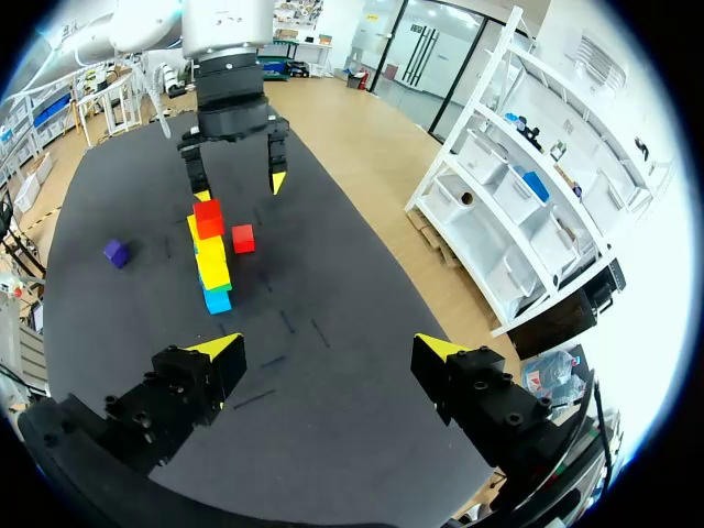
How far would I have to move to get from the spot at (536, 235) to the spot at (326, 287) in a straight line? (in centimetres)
125.5 centimetres
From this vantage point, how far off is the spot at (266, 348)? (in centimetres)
26.8 centimetres
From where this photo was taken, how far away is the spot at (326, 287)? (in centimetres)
33.9 centimetres
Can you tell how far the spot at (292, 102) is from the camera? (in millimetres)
2234 millimetres
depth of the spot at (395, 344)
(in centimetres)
31.4 centimetres
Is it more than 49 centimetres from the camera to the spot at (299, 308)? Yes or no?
no
